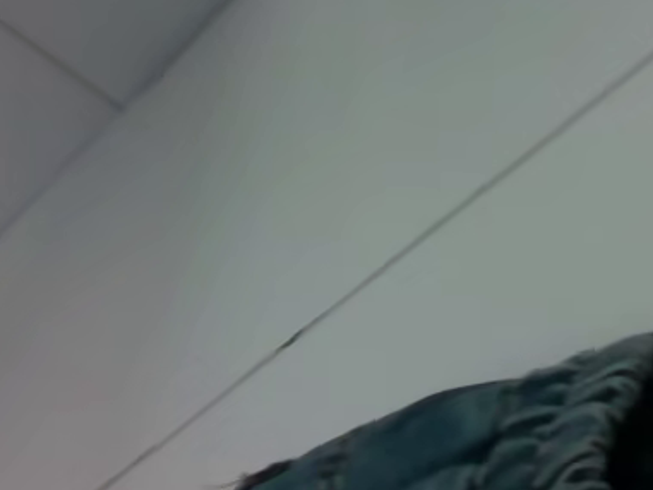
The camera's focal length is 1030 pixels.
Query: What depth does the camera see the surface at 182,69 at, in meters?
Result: 0.91
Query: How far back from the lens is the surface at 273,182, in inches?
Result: 23
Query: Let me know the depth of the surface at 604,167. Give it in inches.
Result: 14
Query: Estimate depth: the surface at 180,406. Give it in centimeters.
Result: 52
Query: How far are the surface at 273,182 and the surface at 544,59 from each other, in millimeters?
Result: 209
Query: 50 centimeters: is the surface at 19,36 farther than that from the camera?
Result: yep
